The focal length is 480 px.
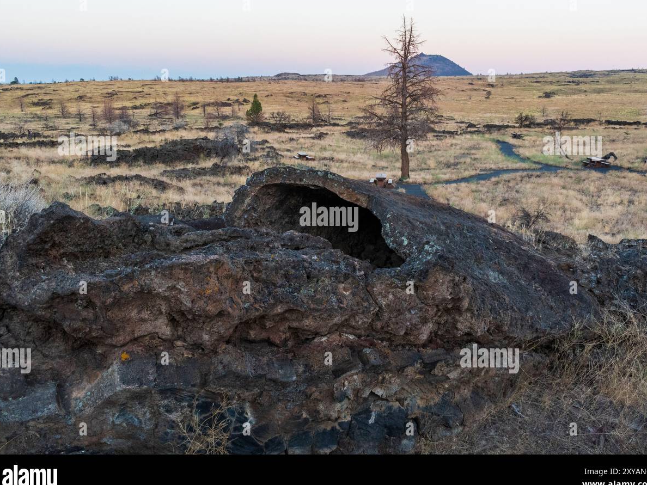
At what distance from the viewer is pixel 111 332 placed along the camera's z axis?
3.24 m

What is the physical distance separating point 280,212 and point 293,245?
4.46 ft

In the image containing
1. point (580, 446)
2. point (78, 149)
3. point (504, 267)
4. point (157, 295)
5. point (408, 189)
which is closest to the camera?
point (157, 295)

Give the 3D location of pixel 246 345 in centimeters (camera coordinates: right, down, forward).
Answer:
(-57, 76, 356)

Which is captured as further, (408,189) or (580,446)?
(408,189)

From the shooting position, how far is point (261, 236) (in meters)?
3.93

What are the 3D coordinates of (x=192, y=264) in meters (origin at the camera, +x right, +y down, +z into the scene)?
(-0.86, 0.14, 3.17)

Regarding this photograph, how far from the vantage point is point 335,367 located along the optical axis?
3.61 m

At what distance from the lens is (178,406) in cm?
334

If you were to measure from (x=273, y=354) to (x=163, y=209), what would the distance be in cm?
953

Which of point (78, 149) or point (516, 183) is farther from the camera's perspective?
point (78, 149)

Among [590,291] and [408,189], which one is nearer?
[590,291]

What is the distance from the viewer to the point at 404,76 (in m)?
25.6

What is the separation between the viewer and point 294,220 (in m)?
5.33

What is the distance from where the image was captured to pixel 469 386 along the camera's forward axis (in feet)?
13.1

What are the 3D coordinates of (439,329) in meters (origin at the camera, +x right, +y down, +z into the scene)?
(0.92, 0.69, 3.82)

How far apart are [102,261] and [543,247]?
543 centimetres

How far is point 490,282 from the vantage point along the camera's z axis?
4.15 metres

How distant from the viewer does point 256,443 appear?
346 centimetres

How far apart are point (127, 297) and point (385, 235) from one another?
6.87 ft

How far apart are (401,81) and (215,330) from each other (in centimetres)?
2479

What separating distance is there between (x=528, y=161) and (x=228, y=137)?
2036cm

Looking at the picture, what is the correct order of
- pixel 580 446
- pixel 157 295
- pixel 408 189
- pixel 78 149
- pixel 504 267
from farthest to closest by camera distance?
pixel 78 149
pixel 408 189
pixel 504 267
pixel 580 446
pixel 157 295
